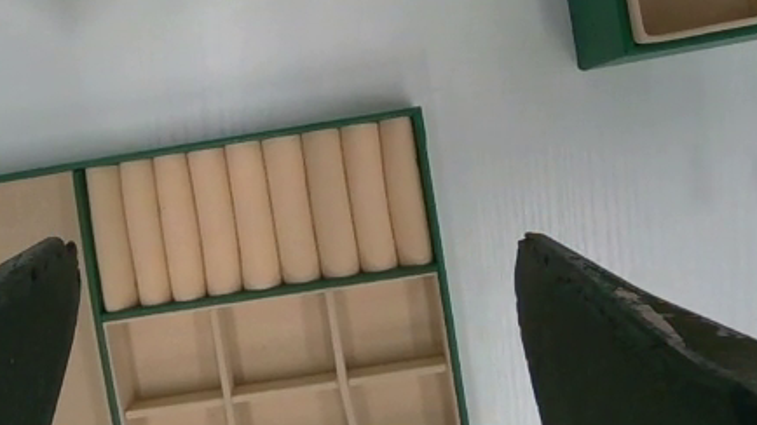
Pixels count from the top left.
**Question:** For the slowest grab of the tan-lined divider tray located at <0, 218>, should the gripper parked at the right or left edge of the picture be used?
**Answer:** right

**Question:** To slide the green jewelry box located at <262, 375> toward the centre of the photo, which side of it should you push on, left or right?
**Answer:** left

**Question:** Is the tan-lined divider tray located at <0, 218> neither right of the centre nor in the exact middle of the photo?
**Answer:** yes

